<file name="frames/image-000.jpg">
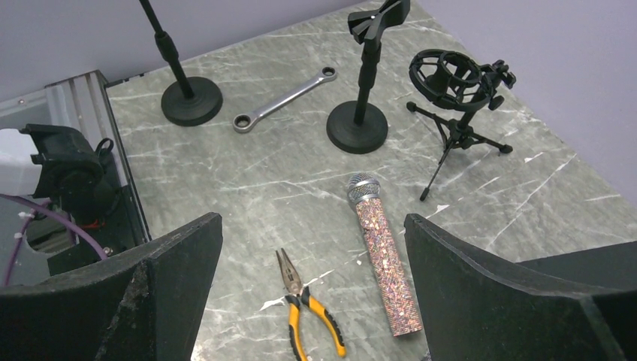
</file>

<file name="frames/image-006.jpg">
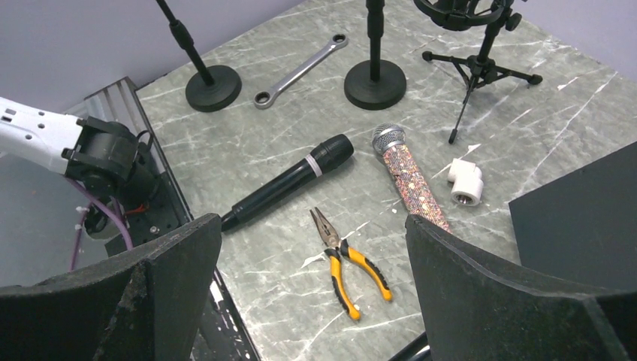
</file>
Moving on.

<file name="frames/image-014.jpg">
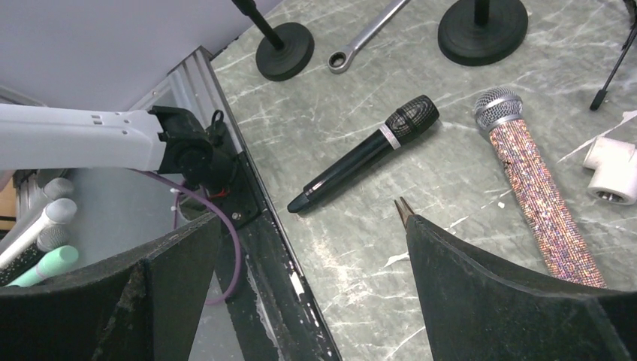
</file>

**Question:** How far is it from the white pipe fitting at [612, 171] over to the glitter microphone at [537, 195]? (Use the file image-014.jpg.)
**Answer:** 7.1 cm or so.

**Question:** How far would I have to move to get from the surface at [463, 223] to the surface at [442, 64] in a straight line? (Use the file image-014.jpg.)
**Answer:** Best guess: 22.2 cm.

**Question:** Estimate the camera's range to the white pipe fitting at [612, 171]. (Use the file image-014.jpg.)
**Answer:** I'd estimate 31.3 cm.

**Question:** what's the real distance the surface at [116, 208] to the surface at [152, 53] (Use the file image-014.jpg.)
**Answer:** ~31.0 cm

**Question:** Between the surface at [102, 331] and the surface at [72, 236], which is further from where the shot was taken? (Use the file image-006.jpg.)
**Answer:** The surface at [72, 236], by depth.

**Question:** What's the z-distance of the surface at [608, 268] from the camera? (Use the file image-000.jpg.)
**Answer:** 30.2 cm, roughly.

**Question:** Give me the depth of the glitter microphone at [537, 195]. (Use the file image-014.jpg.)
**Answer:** I'd estimate 32.6 cm.

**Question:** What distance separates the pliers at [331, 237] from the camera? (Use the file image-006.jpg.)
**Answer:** I'd say 45.4 cm.

